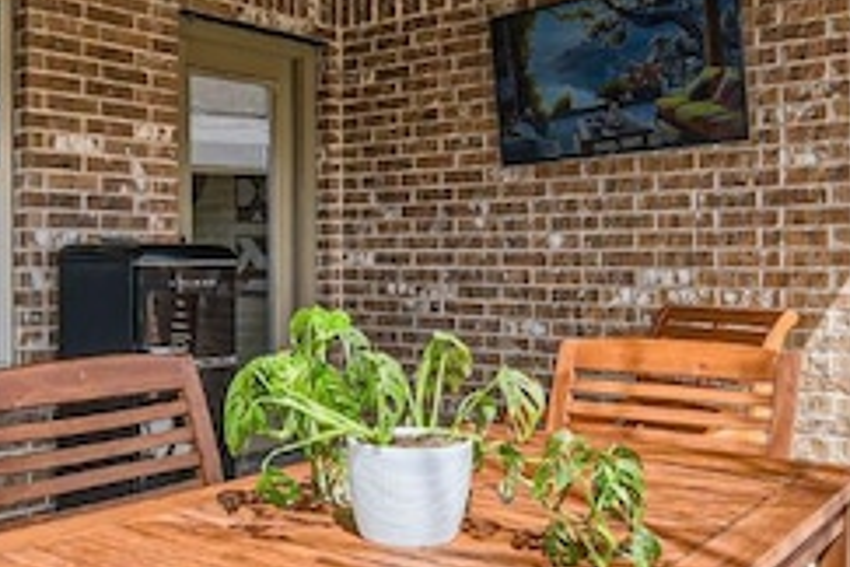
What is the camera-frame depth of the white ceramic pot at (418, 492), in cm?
160.8
